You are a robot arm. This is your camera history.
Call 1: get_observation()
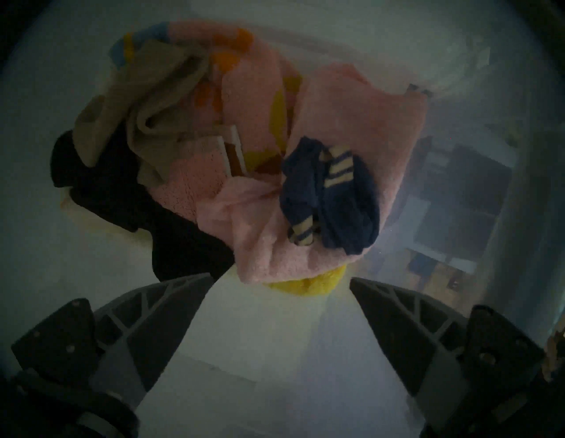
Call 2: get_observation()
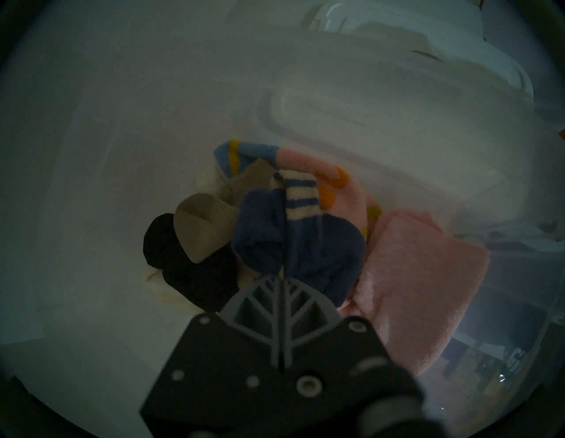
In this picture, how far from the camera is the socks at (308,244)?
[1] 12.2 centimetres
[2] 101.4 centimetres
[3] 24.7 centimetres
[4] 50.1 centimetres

[1] 12.2 centimetres

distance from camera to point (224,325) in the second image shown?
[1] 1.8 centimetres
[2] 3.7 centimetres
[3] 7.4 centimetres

[3] 7.4 centimetres

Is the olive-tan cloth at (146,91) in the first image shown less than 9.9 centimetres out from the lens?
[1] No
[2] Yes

[1] No

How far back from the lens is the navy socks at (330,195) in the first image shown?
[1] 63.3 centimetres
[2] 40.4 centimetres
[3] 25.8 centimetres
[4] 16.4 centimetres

[4] 16.4 centimetres

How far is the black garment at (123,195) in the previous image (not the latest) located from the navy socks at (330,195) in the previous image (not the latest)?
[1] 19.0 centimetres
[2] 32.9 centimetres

[1] 19.0 centimetres

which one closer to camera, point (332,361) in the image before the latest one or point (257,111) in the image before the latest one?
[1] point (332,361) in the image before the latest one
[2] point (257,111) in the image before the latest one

[2] point (257,111) in the image before the latest one

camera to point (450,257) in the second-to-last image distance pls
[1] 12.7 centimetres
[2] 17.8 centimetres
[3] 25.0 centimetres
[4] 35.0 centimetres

[3] 25.0 centimetres

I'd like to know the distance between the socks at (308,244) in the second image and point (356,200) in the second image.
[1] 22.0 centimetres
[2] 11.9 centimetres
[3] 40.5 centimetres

[2] 11.9 centimetres

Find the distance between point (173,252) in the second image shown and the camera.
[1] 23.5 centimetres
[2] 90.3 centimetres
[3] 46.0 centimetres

[1] 23.5 centimetres

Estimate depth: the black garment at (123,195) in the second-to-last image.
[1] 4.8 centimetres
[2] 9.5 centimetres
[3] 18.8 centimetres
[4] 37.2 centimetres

[3] 18.8 centimetres

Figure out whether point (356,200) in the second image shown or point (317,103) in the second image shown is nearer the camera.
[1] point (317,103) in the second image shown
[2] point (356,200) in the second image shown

[2] point (356,200) in the second image shown

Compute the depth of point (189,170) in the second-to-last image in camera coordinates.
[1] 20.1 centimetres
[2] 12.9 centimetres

[1] 20.1 centimetres

